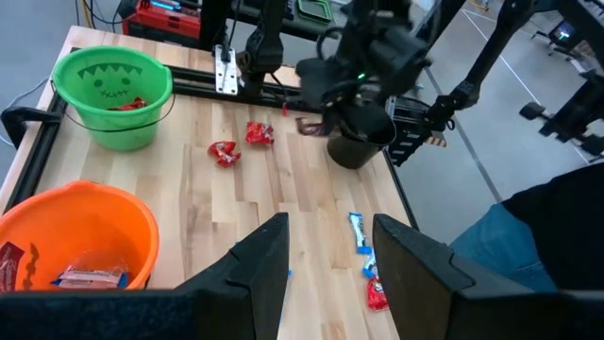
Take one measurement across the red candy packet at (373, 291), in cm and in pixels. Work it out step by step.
Real size: about 5.5 cm
Edge pixels: (370, 280), (380, 310)
Size in pixels = sqrt((380 - 370)^2 + (310 - 280)^2) = 32 px
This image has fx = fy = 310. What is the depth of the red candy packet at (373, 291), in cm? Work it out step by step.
Depth = focal length * real size / size in pixels = 310 * 5.5 / 32 = 53.3 cm
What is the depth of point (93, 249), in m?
0.445
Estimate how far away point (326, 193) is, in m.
0.686
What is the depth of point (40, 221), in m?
0.371
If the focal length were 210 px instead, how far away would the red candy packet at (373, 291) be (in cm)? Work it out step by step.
Depth = focal length * real size / size in pixels = 210 * 5.5 / 32 = 36.1 cm
